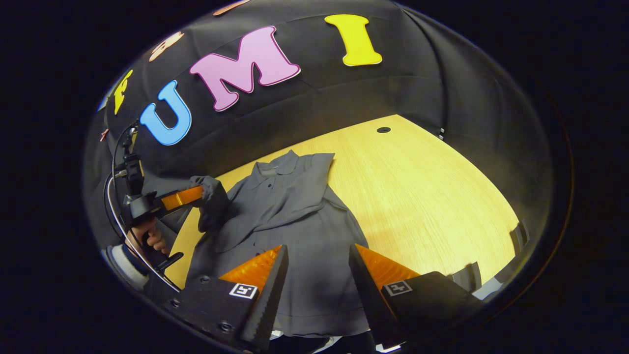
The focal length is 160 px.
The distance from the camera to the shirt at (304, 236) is 30.8 cm.
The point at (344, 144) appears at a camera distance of 55.4 cm.
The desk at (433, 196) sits 26.4 cm from the camera.
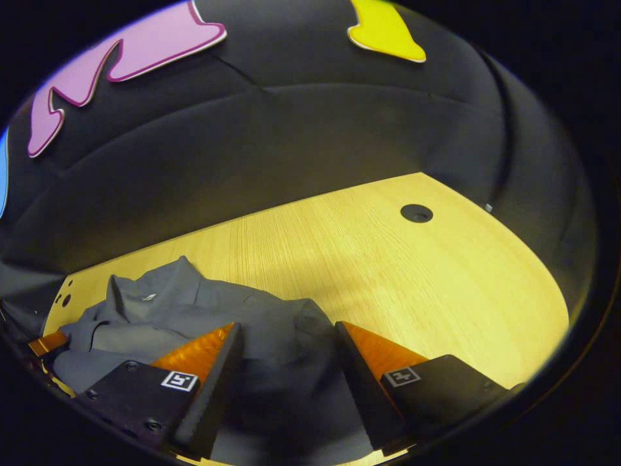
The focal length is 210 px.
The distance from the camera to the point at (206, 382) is 6.2 cm.
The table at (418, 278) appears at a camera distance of 21.2 cm.
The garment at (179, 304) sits 20.6 cm from the camera.
